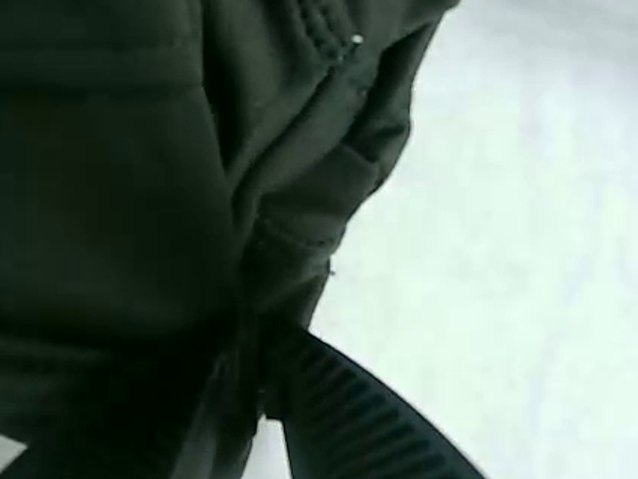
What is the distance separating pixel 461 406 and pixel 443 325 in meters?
0.017

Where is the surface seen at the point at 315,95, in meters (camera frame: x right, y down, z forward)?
(-0.001, -0.025, 0.117)

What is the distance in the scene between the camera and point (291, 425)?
10.4cm

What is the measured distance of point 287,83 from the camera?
4.52 inches

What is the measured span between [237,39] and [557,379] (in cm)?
8.8

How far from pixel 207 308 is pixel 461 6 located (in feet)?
0.233

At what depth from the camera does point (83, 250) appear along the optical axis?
0.118 metres

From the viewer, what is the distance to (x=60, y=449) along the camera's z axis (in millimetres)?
91

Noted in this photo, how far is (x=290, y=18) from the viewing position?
0.113 m

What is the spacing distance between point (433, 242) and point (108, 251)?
0.194 ft

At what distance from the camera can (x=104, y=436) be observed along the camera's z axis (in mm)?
94

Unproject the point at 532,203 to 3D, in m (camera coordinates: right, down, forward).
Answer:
(0.040, -0.007, 0.129)

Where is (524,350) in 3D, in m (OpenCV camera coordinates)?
(0.040, 0.021, 0.133)

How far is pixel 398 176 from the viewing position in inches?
4.91

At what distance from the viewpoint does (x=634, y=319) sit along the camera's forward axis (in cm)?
13.6

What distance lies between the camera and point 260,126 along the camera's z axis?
0.378 ft

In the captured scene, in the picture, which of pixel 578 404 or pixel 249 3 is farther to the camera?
pixel 578 404

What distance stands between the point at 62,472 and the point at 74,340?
3.6 centimetres

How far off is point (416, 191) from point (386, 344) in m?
0.029
